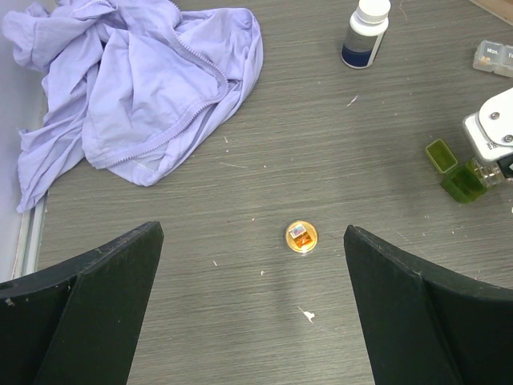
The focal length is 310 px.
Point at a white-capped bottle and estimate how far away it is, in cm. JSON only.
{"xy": [369, 19], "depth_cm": 38.8}
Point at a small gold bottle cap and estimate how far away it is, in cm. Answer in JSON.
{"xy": [301, 237], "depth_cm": 36.0}
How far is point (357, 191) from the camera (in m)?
0.392
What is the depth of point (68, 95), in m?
0.377
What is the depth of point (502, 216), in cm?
37.1
